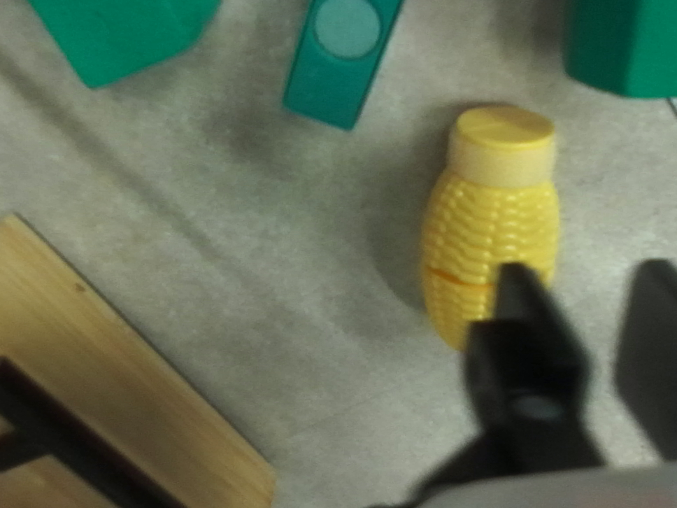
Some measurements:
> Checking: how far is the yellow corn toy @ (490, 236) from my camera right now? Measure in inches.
Approximately 7.9 inches.
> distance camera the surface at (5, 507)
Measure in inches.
Approximately 8.0 inches.
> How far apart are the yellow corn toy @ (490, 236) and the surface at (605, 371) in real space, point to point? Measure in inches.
Approximately 4.0 inches.
